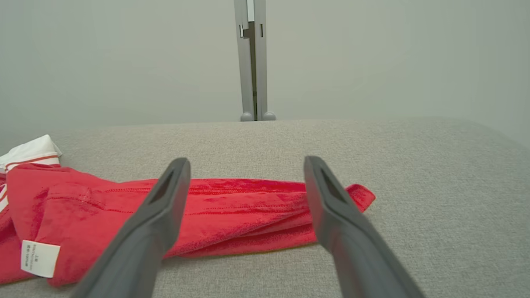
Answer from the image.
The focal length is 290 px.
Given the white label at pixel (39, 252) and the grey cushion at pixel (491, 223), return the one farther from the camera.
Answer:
the grey cushion
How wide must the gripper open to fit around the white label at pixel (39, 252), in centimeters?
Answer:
3.0 centimeters
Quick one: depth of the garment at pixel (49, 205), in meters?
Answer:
0.267 meters
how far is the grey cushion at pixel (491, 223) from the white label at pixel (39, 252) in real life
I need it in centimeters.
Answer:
42.0 centimeters
